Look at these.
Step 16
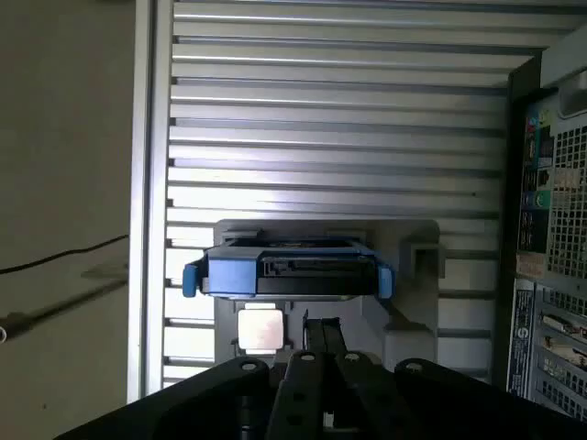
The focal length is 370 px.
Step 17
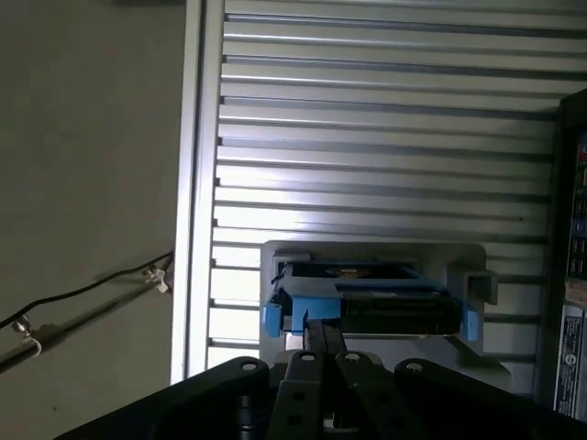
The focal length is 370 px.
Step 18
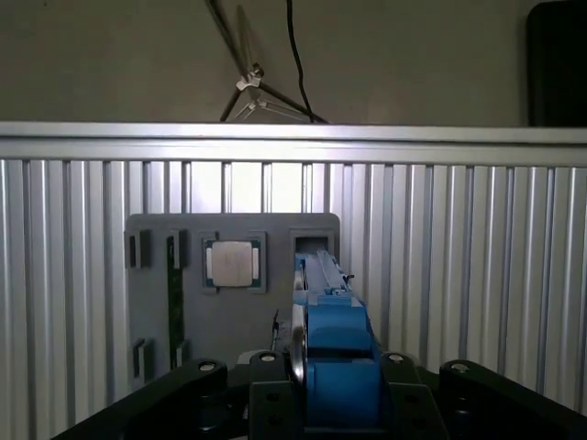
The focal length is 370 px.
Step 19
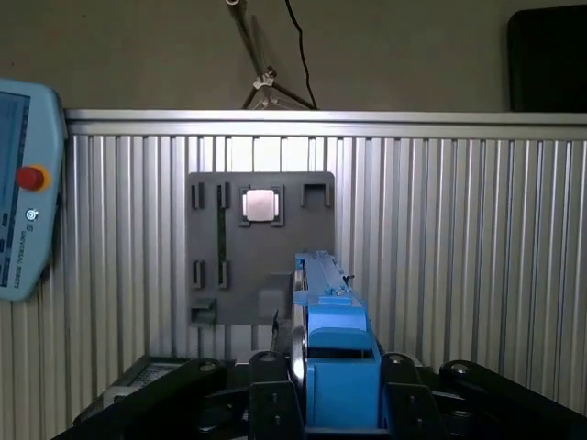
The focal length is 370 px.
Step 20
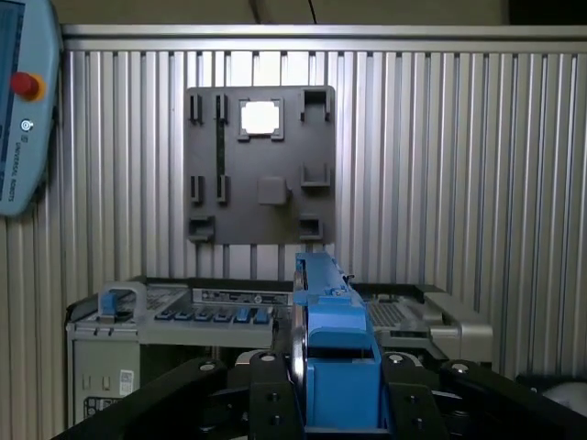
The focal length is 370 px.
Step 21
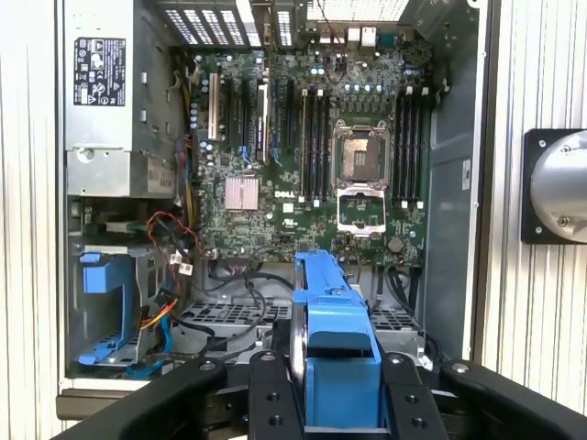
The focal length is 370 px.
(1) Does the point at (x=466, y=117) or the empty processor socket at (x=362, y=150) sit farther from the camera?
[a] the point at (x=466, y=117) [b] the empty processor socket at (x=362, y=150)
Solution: b
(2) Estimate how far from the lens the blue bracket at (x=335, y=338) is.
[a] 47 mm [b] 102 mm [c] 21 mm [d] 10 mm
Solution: b
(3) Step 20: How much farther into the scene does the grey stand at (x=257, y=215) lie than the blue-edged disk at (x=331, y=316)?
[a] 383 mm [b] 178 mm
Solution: a
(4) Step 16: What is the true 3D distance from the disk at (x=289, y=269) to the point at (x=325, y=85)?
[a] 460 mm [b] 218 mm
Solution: b
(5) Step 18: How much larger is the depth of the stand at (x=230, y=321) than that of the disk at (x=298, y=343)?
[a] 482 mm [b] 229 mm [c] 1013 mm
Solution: b
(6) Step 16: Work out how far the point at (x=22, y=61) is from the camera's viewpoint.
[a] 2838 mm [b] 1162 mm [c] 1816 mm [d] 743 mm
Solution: b
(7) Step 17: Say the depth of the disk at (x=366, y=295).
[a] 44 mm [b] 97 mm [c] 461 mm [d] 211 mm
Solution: d
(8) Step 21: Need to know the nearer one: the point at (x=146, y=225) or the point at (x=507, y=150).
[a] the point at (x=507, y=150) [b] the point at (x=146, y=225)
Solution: b
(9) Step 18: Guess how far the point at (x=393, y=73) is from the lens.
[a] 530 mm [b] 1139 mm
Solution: b
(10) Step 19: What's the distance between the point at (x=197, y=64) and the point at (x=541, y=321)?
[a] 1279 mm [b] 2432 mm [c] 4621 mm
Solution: a
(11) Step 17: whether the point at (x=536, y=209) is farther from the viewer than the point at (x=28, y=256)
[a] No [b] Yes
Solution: a
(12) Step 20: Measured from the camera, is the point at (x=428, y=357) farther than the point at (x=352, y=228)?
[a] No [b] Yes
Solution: a
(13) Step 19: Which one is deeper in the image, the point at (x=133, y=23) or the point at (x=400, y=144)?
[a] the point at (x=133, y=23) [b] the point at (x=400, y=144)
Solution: a
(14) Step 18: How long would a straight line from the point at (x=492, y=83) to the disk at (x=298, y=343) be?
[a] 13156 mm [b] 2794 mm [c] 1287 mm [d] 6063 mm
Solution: c
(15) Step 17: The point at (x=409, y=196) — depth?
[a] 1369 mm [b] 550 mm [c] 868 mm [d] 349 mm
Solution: d
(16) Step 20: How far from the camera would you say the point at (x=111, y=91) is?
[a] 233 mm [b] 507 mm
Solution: b
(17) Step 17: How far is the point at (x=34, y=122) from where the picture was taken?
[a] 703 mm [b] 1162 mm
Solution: b
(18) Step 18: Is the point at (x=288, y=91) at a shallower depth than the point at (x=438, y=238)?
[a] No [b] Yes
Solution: a
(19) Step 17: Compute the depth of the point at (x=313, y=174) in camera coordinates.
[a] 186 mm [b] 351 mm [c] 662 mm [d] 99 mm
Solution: b
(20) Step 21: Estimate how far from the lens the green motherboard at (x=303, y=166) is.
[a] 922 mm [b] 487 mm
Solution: b
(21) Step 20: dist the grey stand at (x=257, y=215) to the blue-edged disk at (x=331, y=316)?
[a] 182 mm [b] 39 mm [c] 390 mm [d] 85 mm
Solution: c
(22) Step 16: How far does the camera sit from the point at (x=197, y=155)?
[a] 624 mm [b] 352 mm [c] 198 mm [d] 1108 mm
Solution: b
